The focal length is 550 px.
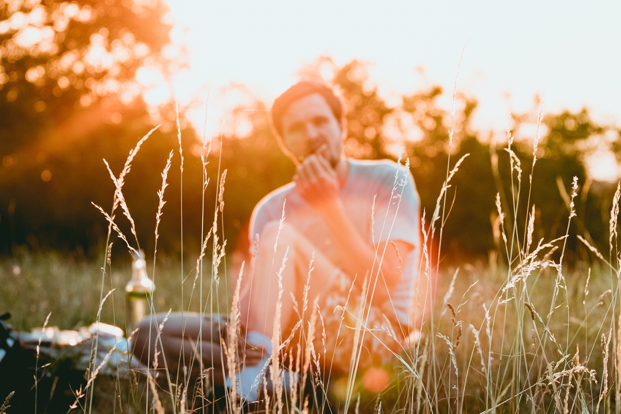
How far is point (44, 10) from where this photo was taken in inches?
436

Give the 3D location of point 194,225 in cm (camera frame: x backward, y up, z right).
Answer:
(-980, -34, -206)

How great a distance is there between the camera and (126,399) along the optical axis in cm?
231

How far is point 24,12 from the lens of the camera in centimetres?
1101

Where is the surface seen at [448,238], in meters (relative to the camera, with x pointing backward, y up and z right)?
(-10.55, -0.60, 2.65)

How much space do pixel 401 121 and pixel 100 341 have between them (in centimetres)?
1489

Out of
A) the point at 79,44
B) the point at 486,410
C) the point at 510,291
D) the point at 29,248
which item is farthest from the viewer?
the point at 79,44

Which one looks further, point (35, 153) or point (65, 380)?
point (35, 153)

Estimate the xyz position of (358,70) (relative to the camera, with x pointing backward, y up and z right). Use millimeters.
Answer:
(-17227, 4309, 1507)

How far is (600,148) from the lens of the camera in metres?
13.9

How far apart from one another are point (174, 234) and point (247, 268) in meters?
6.33

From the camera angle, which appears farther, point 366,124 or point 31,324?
point 366,124

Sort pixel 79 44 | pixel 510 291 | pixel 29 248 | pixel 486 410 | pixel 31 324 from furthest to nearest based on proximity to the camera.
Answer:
pixel 79 44
pixel 29 248
pixel 31 324
pixel 510 291
pixel 486 410

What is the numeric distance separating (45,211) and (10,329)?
7624 mm

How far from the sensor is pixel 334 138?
9.83 feet

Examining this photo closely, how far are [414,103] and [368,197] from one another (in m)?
14.0

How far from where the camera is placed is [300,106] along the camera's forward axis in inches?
116

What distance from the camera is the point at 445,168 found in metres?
11.4

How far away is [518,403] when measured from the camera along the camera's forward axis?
120cm

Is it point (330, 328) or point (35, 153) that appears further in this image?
point (35, 153)

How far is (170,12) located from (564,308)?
417 inches

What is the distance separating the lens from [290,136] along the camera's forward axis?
10.2 feet

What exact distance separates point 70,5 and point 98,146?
3674mm
